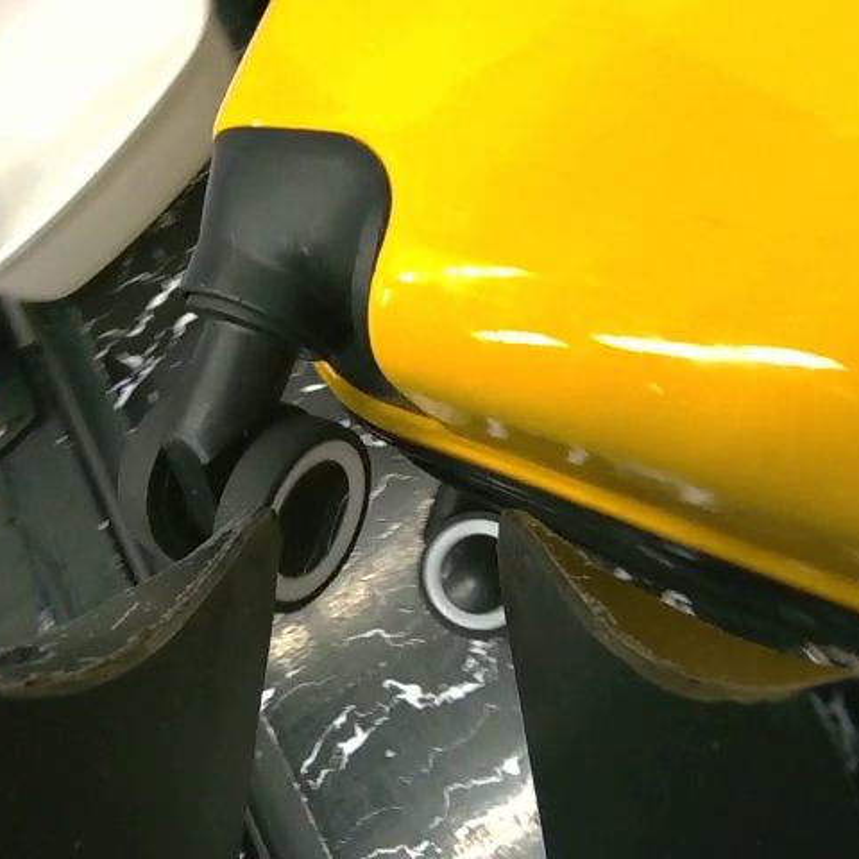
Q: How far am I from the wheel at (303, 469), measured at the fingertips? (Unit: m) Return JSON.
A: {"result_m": 0.036}
